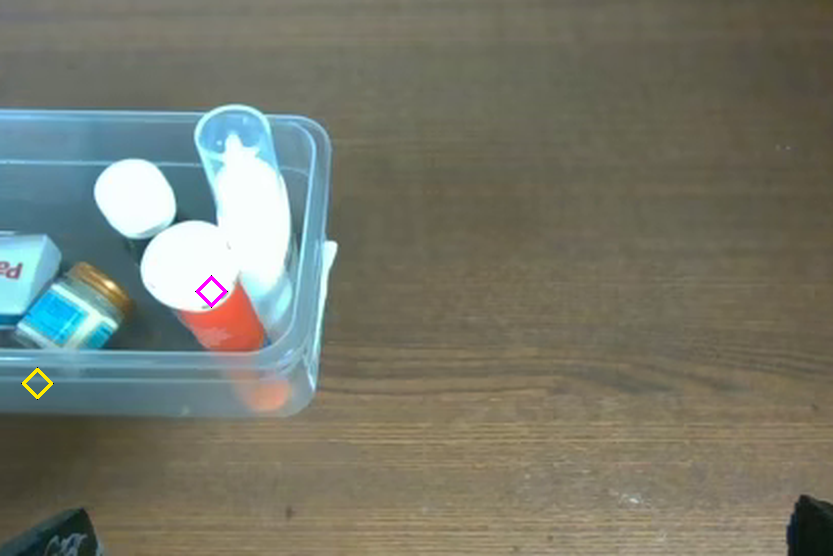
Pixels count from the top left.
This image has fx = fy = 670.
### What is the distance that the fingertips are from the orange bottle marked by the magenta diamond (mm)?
166 millimetres

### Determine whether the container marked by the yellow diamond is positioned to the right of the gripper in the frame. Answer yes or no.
no

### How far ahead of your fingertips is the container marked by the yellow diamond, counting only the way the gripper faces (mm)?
190 millimetres

